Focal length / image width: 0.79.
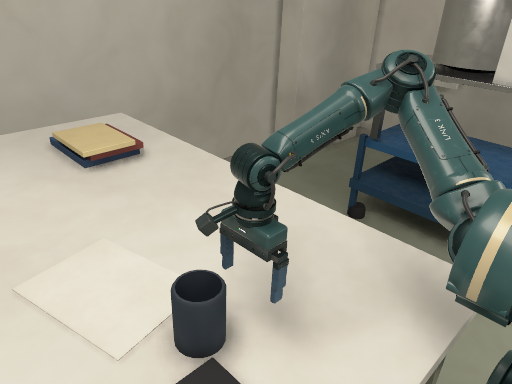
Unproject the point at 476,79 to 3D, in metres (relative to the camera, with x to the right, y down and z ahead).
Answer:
(1.040, -0.531, 1.916)

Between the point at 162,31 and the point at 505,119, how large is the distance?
8.603 feet

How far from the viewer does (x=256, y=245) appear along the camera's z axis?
0.630 m

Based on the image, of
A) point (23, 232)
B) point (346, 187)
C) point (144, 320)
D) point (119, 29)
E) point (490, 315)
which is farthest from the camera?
point (346, 187)

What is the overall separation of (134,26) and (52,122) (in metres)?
0.707

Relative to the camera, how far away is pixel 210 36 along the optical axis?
269.7 cm

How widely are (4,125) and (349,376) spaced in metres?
2.051

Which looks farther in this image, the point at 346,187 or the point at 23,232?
the point at 346,187

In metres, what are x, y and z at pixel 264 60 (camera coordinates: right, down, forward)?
(0.065, -1.013, 3.129)

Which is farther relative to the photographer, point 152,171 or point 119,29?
point 119,29

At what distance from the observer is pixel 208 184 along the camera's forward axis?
1.240 m

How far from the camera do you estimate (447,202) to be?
1.804 ft

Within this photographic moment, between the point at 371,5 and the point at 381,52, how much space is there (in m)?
0.419

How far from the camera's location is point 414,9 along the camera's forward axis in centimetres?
337.8

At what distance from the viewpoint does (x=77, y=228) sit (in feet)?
3.267

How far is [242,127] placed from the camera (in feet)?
10.557

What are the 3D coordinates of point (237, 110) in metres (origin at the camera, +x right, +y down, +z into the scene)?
(-0.142, -0.625, 3.113)

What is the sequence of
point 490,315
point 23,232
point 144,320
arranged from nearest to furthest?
point 490,315, point 144,320, point 23,232

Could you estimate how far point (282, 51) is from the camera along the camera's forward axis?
3151 mm

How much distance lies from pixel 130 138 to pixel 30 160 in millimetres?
332

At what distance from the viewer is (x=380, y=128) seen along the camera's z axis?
7.684ft

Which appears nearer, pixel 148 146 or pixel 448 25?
pixel 148 146

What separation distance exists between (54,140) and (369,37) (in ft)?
9.979
